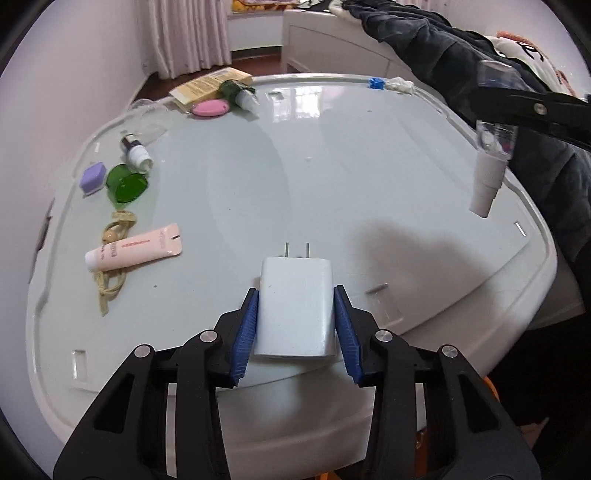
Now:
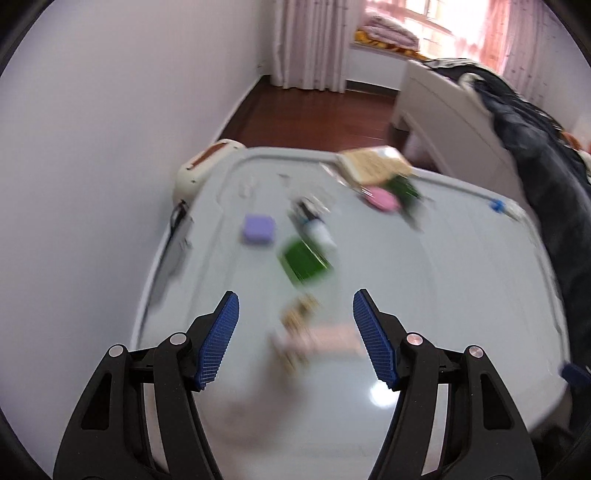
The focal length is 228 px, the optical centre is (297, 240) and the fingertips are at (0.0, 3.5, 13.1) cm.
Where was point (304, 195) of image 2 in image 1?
[129, 133]
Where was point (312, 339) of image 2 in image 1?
[117, 250]
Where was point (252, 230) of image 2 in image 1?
[85, 179]
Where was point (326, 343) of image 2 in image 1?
[132, 250]
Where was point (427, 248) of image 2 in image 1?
[268, 129]
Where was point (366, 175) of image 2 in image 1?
[195, 95]
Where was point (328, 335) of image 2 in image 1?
[136, 242]
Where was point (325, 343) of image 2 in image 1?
[131, 251]
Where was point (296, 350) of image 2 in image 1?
[102, 265]
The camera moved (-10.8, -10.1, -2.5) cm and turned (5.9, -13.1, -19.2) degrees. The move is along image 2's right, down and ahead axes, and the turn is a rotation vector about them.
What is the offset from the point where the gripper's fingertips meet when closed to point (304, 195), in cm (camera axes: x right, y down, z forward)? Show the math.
In image 1: (129, 133)
Lens distortion: too large to triangulate
Estimated depth ≈ 29.2 cm
Right of the camera = (x - centre x) · depth / focal length = (304 - 297) · 29.2 / 228 = 0.9 cm
Down from the camera = (y - centre y) · depth / focal length = (195 - 240) · 29.2 / 228 = -5.8 cm
Offset = (right, down, depth) - fingertips = (0.9, -5.8, 29.2) - (0.0, 3.5, 13.1) = (0.9, -9.3, 16.1) cm
Is that point where the fingertips would close? no
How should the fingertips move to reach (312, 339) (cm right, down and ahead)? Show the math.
In image 1: (117, 250)
Lens distortion: too large to triangulate
Estimated depth ≈ 17.6 cm
Right of the camera ≈ 1.2 cm
Down from the camera ≈ 8.3 cm
Offset = (right, down, depth) - fingertips = (1.2, 8.3, 17.6) - (0.0, 3.5, 13.1) = (1.2, 4.8, 4.5) cm
Is that point where the fingertips would close? no
